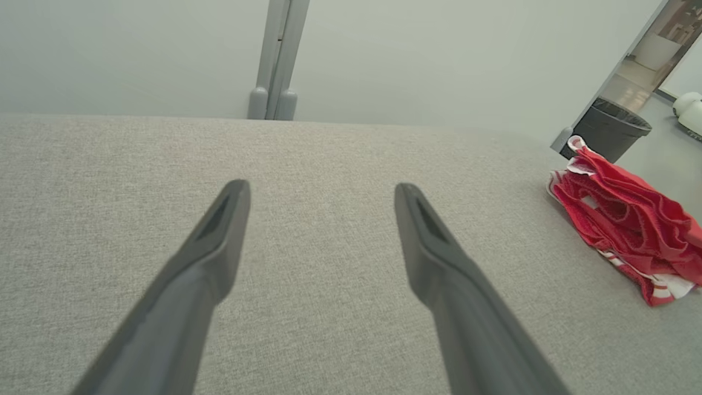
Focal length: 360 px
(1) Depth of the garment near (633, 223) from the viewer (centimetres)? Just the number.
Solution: 37.7
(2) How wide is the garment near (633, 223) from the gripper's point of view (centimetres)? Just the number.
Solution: 8.5
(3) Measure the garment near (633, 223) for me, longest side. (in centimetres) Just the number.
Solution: 18.7
